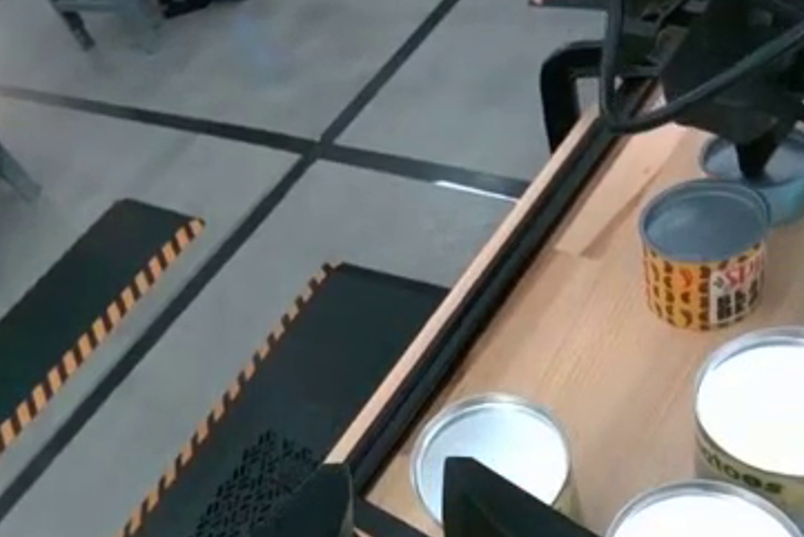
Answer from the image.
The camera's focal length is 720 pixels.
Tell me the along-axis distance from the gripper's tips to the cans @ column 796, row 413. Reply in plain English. For the fingertips to be even with the cans @ column 796, row 413, the arm must advance 155 mm.
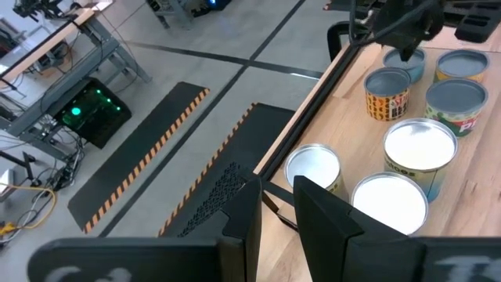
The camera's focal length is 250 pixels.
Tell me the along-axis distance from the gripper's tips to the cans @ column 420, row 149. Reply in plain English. For the fingertips to be even with the cans @ column 420, row 149, the arm must advance 157 mm.
